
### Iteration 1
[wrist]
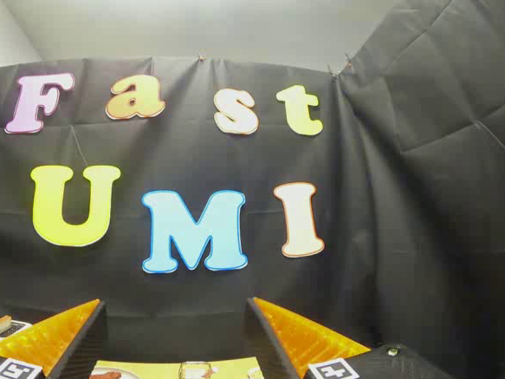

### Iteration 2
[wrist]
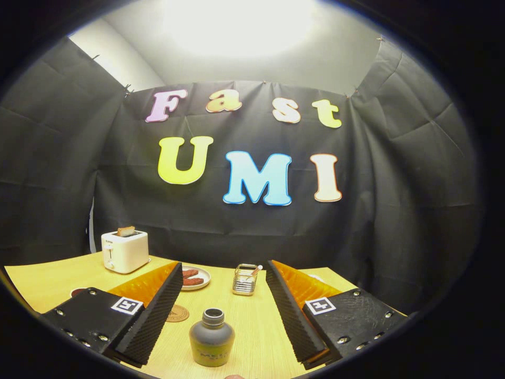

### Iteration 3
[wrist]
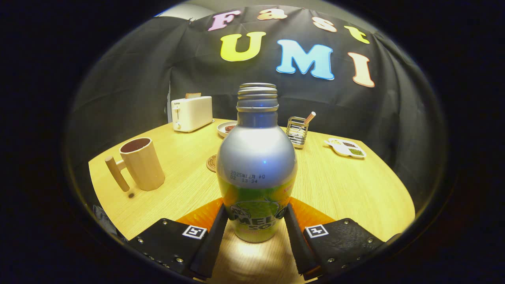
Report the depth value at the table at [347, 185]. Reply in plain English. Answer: That's 24cm.
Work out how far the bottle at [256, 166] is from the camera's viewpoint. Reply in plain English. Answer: It's 8cm away.
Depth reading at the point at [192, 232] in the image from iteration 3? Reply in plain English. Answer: Around 6cm.
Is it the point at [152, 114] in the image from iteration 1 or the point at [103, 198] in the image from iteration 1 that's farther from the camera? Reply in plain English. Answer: The point at [152, 114] in the image from iteration 1 is more distant.
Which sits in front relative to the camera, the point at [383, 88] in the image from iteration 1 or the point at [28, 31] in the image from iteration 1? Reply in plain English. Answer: The point at [383, 88] in the image from iteration 1 is nearer the lens.
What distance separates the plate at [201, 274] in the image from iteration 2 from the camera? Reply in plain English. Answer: Its depth is about 57cm.
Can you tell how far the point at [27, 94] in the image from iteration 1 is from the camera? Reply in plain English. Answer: Depth: 90cm.
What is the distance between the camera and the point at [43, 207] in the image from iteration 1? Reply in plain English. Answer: Around 77cm.
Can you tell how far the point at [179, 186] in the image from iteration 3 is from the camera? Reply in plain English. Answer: Depth: 23cm.
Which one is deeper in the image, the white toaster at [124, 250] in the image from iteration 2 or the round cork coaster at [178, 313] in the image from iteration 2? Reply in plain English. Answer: The white toaster lies farther out.
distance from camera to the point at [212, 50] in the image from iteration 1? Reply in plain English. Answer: The camera is 241cm from the point at [212, 50] in the image from iteration 1.
